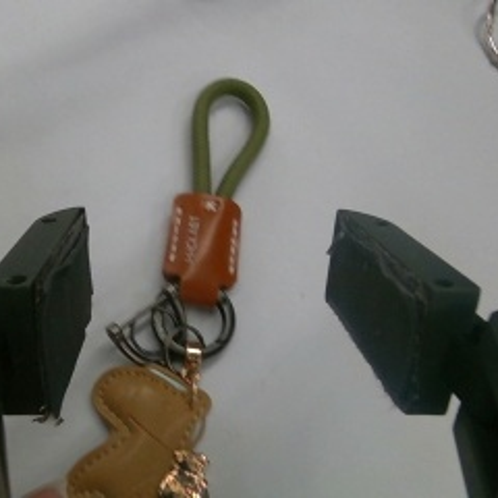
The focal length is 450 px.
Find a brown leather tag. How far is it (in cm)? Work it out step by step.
Pixel: (206, 223)
Edges: (195, 304), (209, 195)
Span in the image = √((209 - 195)² + (304 - 195)²) = 110 px
Real span ≈ 4.0 cm
Depth = focal length · real span / span in the image = 450 · 4.0 / 110 = 16.4 cm
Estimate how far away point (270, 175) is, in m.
0.188
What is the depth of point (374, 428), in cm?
15.5
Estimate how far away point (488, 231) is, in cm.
20.7
